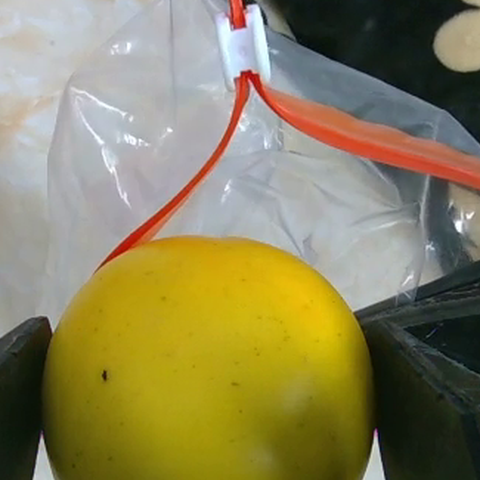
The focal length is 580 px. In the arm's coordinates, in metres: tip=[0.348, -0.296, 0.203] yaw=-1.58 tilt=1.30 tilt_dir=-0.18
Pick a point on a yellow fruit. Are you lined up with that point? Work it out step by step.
Yellow fruit: pixel (208, 371)
Where the gripper would land if lowered straight down: (212, 336)
Error right in the image ≈ -0.021 m
Error up in the image ≈ -0.016 m
Image right, in the arm's axes = (cos(yaw), sin(yaw)) = (cos(-1.58), sin(-1.58)) = (-0.009, -1.000)
Image up, in the arm's axes = (-sin(yaw), cos(yaw)) = (1.000, -0.009)
Move = error right × image right + error up × image up = -0.021 × (-0.009, -1.000) + (-0.016) × (1.000, -0.009) = (-0.016, 0.021) m
New position = tip + move = (0.348, -0.296) + (-0.016, 0.021) = (0.332, -0.275) m
Length of the move = √((-0.016)² + 0.021²) = 0.026 m
Lined up (within 0.02 m)? 0.026 ≥ 0.02, so no
